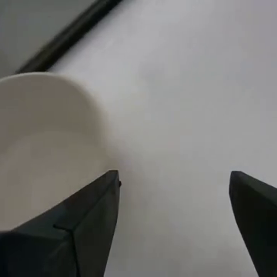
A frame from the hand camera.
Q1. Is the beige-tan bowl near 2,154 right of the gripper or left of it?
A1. left

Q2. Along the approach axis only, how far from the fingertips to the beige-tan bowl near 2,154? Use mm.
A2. 139

